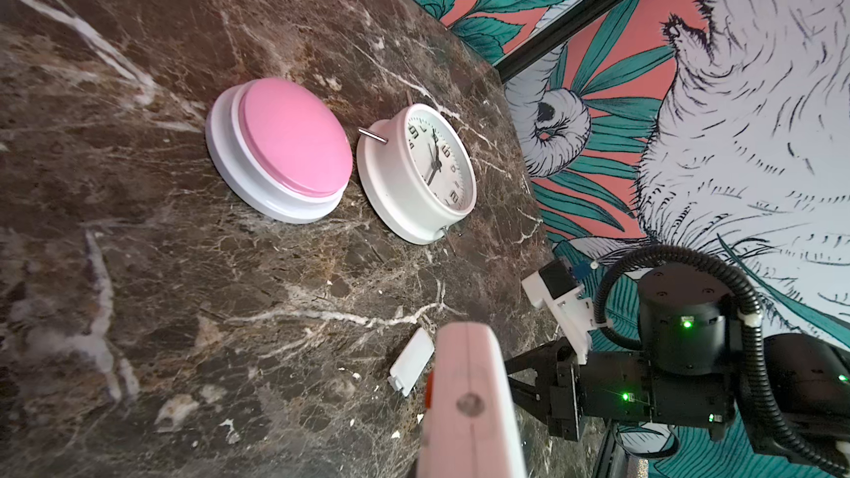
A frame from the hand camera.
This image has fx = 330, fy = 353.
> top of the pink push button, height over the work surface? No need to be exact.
4 centimetres.
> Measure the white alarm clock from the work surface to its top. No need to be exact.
5 centimetres.
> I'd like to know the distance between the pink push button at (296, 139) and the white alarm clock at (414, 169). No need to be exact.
9 centimetres.
